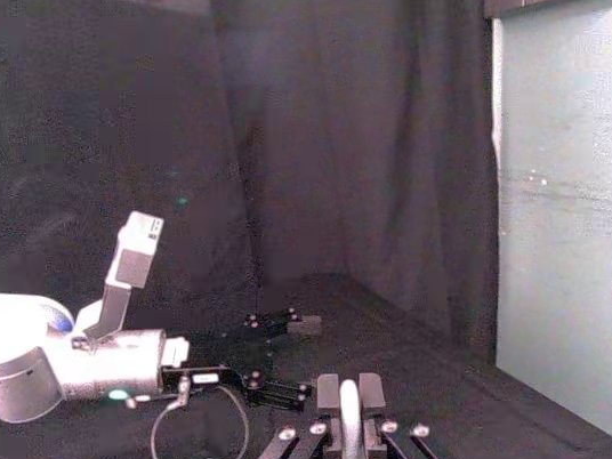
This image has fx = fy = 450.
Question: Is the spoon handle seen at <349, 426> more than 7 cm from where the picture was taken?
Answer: yes

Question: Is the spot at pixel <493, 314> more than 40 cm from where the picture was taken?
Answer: yes

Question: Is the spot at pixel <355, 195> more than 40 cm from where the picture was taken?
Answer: yes

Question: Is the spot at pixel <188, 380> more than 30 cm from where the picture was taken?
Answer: yes

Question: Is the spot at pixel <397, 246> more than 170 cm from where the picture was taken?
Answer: no

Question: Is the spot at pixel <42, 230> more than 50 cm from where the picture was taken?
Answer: yes

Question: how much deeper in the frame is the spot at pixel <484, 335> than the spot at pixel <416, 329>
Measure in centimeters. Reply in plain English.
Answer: From the camera, the spot at pixel <484, 335> is more distant than the spot at pixel <416, 329> by 26.2 cm.

